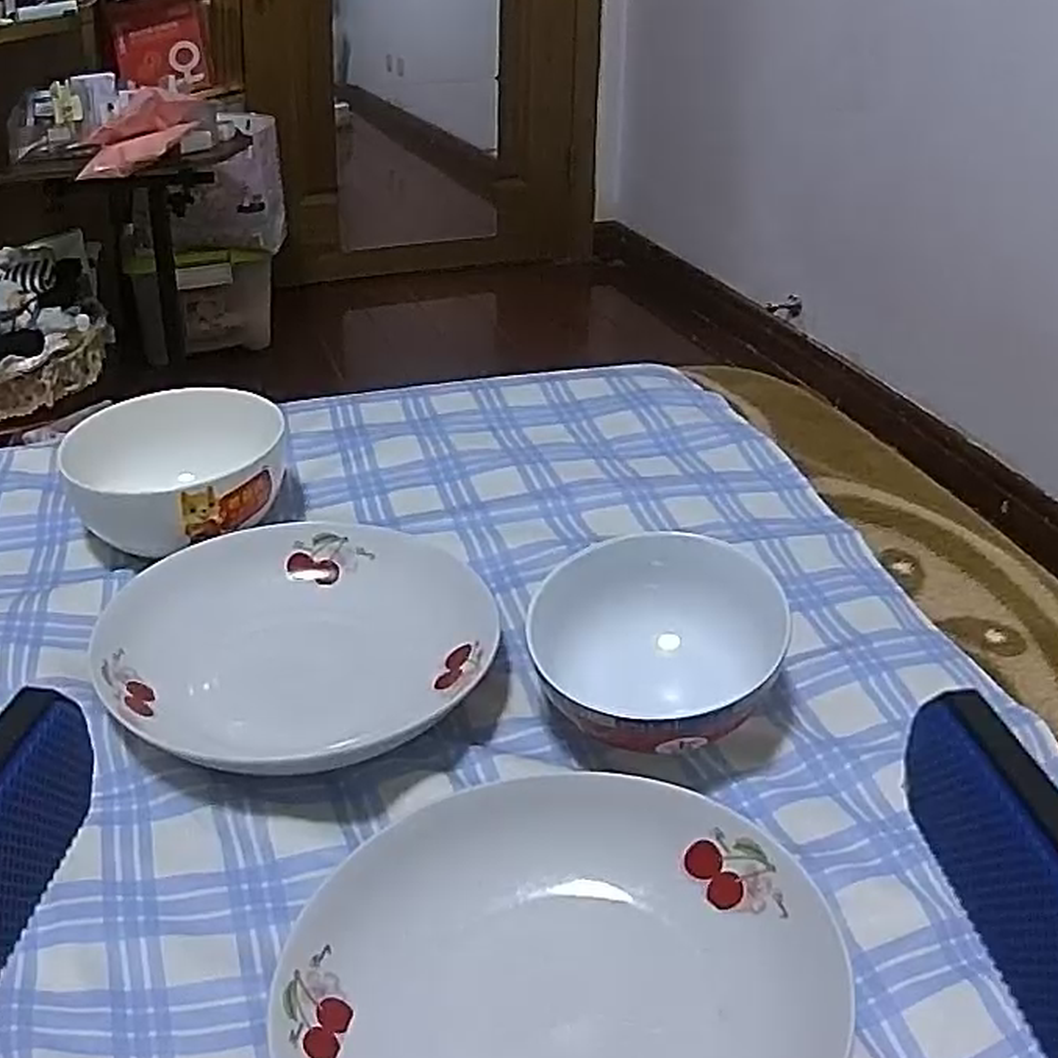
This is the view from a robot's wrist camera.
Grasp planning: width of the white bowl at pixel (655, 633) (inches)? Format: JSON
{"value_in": 4.4}
